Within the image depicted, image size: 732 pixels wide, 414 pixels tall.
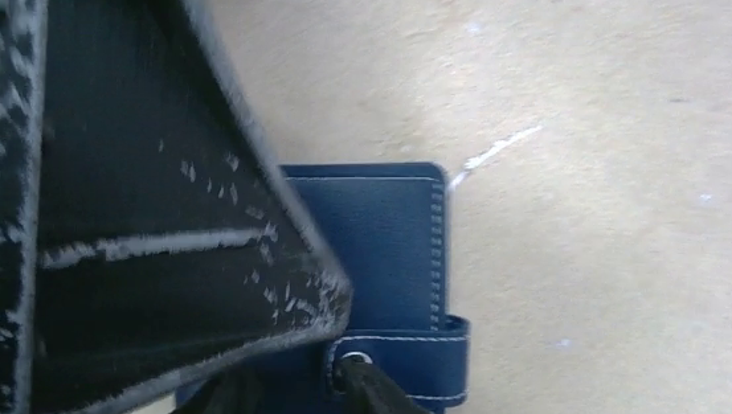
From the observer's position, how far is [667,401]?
17.7 centimetres

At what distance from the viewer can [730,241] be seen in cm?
17.9

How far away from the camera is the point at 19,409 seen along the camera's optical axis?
0.206 feet

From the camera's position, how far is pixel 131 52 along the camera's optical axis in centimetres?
8.4

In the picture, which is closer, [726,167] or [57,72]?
[57,72]

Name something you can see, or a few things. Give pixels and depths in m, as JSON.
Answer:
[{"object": "card holder", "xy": [384, 233], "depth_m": 0.151}]

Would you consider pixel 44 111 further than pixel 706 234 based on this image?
No

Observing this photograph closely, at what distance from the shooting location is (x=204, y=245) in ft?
0.32

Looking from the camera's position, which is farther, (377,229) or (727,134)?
(727,134)

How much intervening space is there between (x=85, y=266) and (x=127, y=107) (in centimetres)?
2.5

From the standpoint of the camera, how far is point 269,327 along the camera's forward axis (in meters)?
0.11

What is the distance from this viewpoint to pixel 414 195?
15.2 centimetres

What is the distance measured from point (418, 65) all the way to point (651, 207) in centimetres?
7.9

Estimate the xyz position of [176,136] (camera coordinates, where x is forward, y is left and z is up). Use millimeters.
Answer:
(92, 31, 11)

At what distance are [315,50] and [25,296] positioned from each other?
0.12 m

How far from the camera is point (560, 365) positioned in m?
0.17

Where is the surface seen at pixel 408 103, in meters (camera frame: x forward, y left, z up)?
(0.168, -0.011, 0.029)

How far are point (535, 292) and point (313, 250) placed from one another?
0.266 ft
